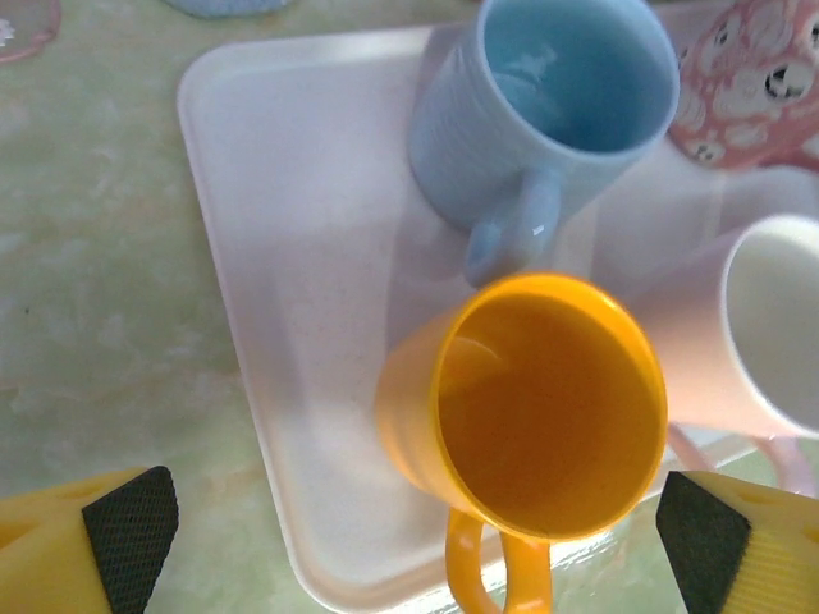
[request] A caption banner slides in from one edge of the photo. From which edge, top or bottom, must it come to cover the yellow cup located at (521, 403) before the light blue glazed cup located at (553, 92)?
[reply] Bottom.
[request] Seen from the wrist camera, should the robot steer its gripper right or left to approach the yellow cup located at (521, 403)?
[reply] Right.
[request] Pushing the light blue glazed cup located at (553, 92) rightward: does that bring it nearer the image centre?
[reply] No.
